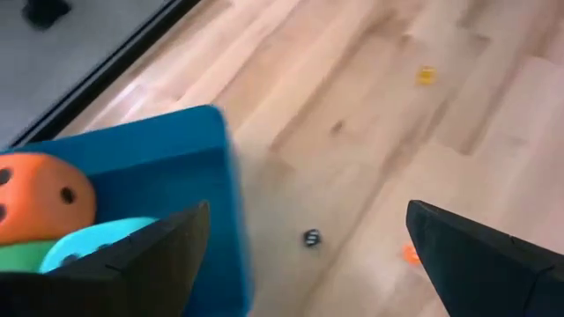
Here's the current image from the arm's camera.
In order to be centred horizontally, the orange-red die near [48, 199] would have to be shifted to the right.
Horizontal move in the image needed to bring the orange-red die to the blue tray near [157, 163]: right.
